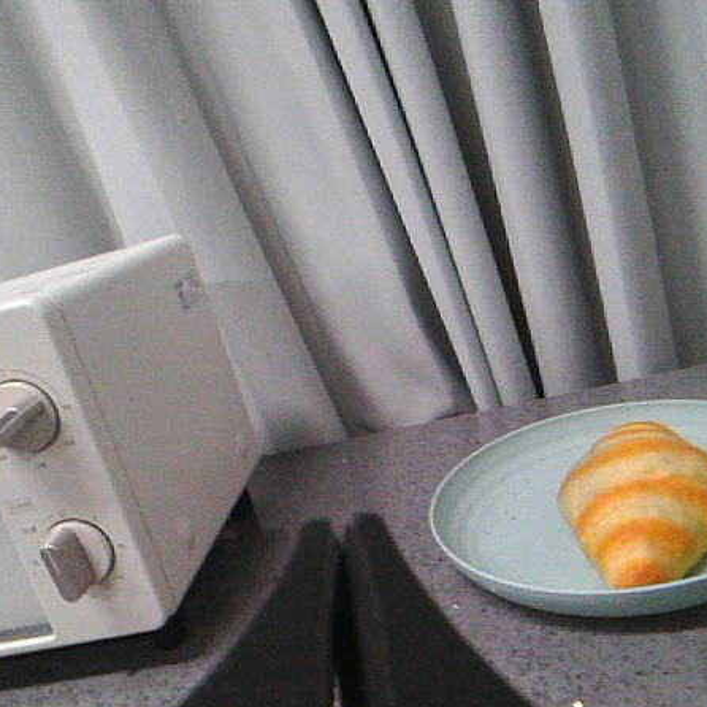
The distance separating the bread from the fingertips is two hundred eighty-one millimetres.
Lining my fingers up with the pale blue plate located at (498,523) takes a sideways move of ninety-one millimetres right.
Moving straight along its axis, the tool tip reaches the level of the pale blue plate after two hundred ninety-three millimetres.
